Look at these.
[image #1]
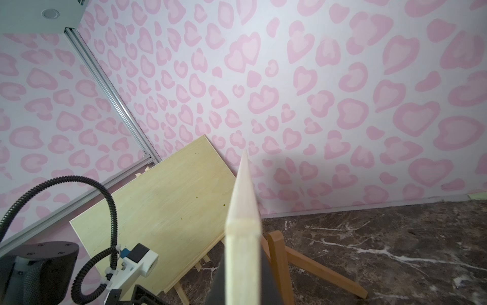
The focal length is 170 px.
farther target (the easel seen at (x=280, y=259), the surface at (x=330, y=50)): The surface at (x=330, y=50).
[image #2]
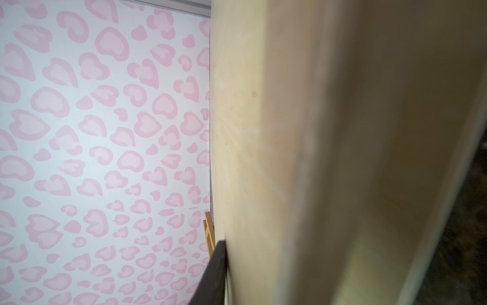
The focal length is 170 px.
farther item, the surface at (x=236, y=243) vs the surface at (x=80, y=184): The surface at (x=80, y=184).
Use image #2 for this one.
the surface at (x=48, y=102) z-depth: 16.7 inches.
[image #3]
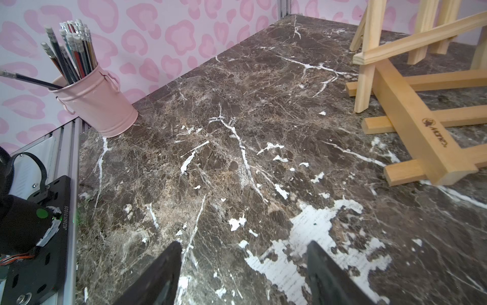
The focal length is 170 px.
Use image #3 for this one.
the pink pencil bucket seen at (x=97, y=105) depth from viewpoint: 12.9 inches.
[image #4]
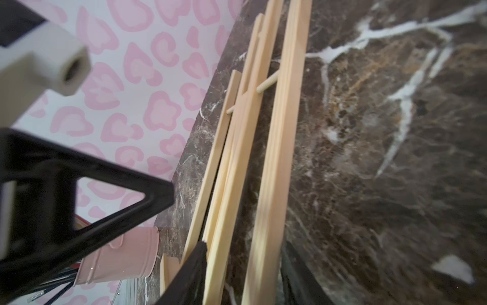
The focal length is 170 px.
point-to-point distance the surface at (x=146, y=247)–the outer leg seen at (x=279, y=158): 14.1 inches.
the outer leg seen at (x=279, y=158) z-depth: 3.9 inches.
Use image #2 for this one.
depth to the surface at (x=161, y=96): 19.8 inches.
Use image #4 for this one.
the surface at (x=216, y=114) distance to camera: 11.4 inches.
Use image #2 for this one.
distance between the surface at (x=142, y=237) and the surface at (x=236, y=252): 27.8 inches.
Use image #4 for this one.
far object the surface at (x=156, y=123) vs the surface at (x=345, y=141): The surface at (x=156, y=123).
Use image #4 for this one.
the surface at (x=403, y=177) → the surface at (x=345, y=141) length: 1.4 inches.
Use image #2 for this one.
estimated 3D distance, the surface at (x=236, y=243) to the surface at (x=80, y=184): 25.5 inches.
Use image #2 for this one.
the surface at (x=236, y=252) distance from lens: 2.9 inches.
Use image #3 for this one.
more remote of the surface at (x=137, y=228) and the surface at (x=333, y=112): The surface at (x=333, y=112).
